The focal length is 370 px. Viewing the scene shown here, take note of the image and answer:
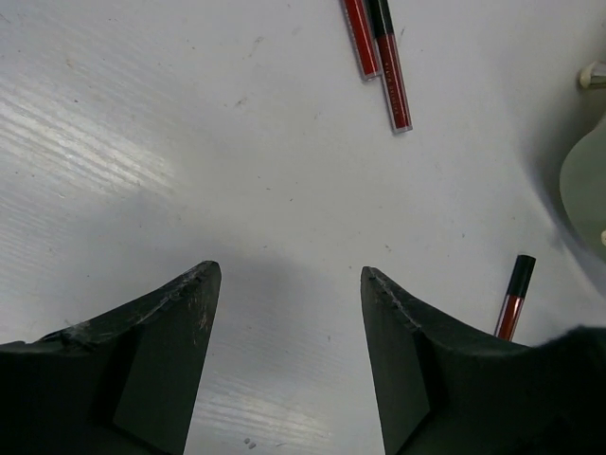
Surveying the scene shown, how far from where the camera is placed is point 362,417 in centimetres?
27.0

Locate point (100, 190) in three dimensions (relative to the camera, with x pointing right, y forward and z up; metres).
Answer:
(-0.103, 0.189, 0.021)

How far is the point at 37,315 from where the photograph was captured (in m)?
0.180

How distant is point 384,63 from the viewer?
25.1 cm

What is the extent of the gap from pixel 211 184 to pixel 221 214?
0.71 inches

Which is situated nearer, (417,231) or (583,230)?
(417,231)

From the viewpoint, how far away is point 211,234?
0.703 ft

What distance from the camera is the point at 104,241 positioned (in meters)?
0.191

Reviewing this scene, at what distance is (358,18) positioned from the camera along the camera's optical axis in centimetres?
23.8

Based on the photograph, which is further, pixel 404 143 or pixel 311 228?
pixel 404 143

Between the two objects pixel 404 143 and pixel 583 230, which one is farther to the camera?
pixel 583 230

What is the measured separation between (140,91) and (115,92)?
12 mm

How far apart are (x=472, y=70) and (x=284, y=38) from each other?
162 millimetres

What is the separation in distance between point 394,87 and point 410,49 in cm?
3.9

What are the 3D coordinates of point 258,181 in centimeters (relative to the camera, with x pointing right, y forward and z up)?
(-2.7, 22.4, 3.0)

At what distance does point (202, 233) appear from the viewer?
0.212 meters

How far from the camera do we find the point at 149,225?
0.655 feet

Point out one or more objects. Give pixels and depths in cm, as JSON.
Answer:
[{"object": "paired tubes", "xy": [390, 76], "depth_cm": 25.2}]
